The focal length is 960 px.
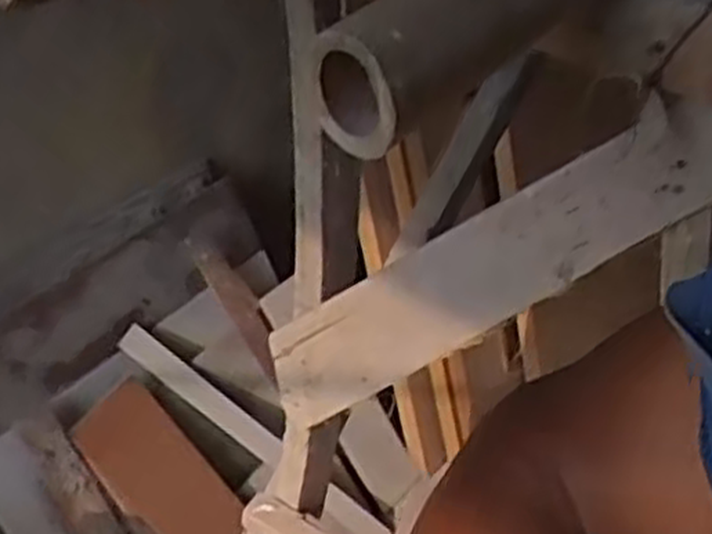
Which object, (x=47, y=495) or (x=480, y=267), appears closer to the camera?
(x=480, y=267)

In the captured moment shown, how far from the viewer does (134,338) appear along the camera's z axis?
5.168 feet

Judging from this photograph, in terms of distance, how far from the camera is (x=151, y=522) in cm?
157.0

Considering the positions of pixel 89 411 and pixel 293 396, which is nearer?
pixel 293 396

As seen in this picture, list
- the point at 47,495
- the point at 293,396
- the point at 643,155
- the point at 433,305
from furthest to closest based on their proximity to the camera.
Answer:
the point at 47,495
the point at 293,396
the point at 433,305
the point at 643,155

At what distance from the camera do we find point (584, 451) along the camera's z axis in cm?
34.4

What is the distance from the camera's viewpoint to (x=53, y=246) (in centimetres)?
151.8

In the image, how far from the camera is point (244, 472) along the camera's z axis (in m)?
1.672

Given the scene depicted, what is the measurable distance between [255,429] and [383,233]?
422 millimetres

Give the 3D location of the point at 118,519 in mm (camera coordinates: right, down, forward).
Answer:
(-375, 398, 1528)

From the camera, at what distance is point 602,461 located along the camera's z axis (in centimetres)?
33.8

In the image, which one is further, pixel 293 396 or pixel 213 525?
pixel 213 525

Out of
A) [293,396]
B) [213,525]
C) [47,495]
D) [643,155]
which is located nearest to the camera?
[643,155]

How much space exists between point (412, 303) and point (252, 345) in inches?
35.75

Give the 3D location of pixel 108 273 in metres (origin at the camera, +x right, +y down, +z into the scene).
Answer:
(-0.411, 0.010, 1.609)

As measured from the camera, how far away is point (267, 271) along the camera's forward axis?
1.816m

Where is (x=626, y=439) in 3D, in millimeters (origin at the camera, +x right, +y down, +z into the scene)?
(96, 61, 336)

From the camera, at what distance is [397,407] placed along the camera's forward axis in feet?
6.327

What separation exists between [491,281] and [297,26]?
265mm

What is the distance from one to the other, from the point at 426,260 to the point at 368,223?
0.772m

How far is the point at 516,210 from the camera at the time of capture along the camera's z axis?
0.745 meters

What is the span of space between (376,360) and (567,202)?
330 mm

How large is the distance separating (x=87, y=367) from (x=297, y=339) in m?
0.734
